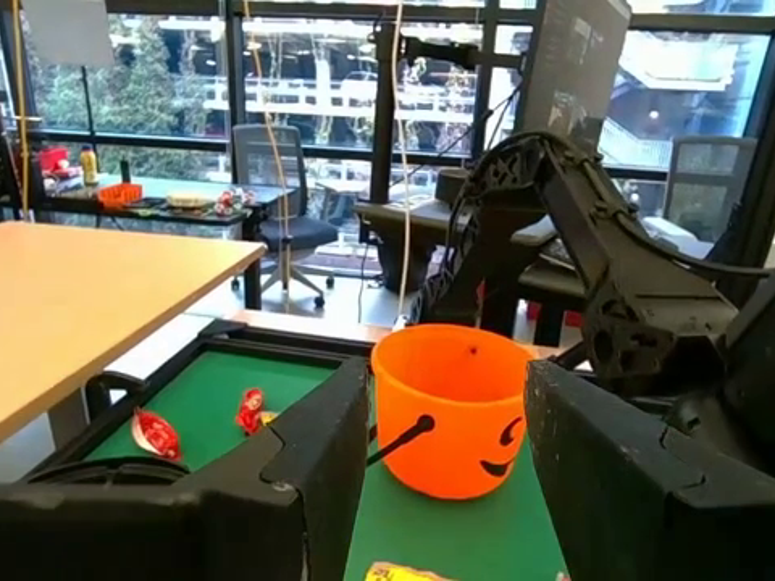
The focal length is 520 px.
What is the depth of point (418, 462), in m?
0.51
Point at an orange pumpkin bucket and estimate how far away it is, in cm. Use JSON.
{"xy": [451, 426], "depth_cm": 47.7}
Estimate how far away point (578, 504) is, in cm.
7.9
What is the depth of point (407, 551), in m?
0.47
